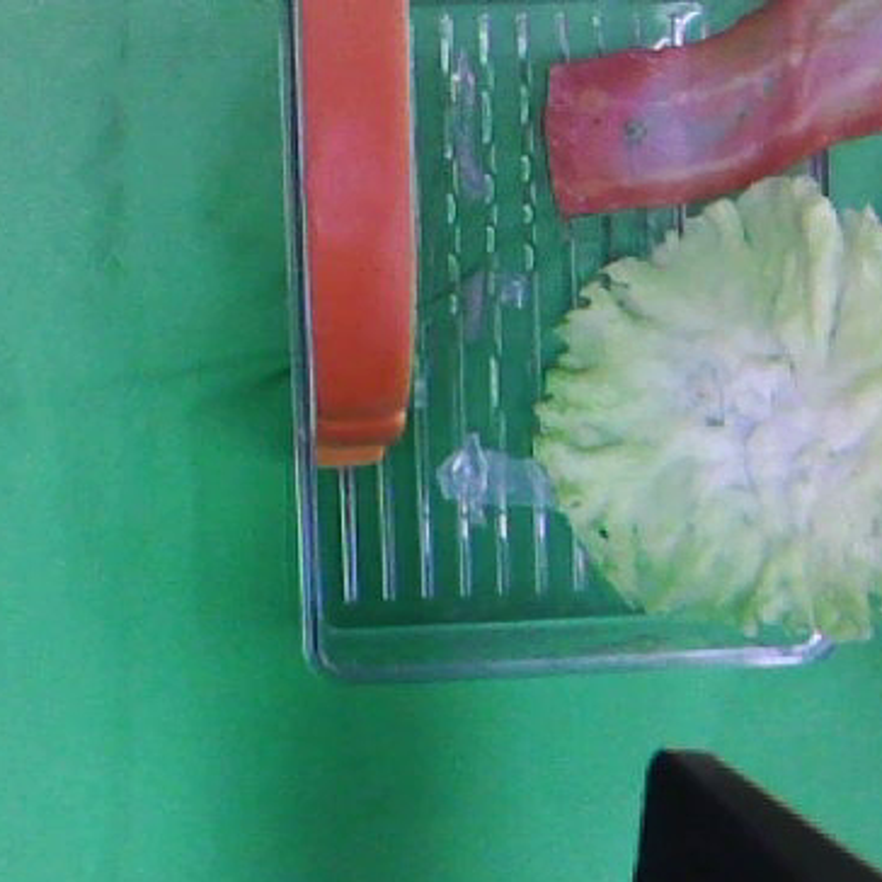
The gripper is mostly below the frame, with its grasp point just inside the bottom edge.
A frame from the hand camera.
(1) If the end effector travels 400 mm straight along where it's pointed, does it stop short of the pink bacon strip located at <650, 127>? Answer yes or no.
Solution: no
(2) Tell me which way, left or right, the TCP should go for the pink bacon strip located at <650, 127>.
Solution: The answer is right.
